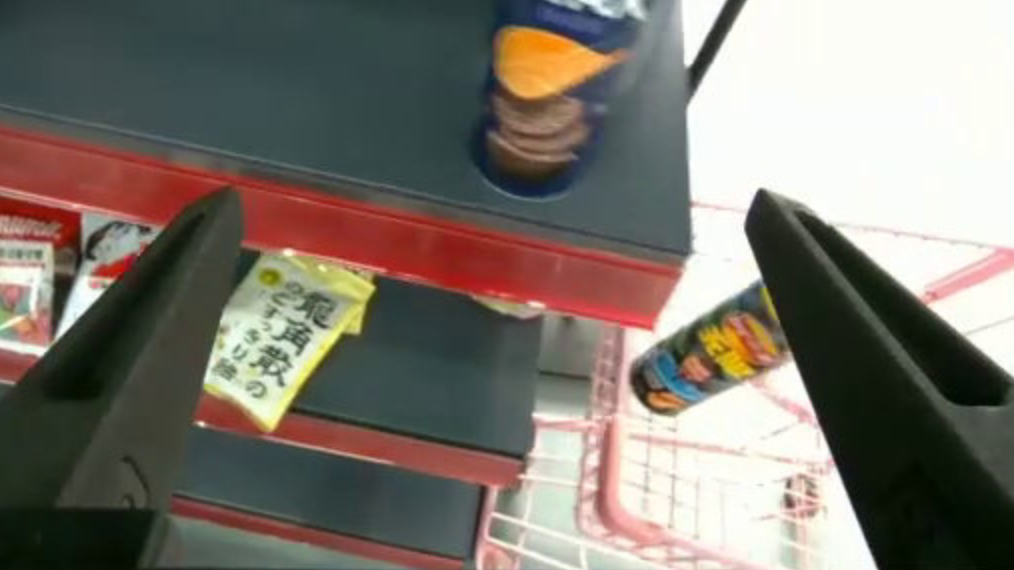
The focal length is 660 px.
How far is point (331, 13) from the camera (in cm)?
40.2
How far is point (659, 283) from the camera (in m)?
0.328
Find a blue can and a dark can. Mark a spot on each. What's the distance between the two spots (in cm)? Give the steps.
Blue can: at (577, 33), depth ≈ 24.1 cm
Dark can: at (715, 353), depth ≈ 53.3 cm
Offset in the image plane ≈ 24.1 cm
Depth offset = 53.3 - 24.1 = 29.2 cm
Distance = √(offset in the image plane² + depth offset²) = √(24.1² + 29.2²) = 37.9 cm
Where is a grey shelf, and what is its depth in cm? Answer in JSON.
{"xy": [245, 33], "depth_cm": 38.3}
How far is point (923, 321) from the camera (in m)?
0.087
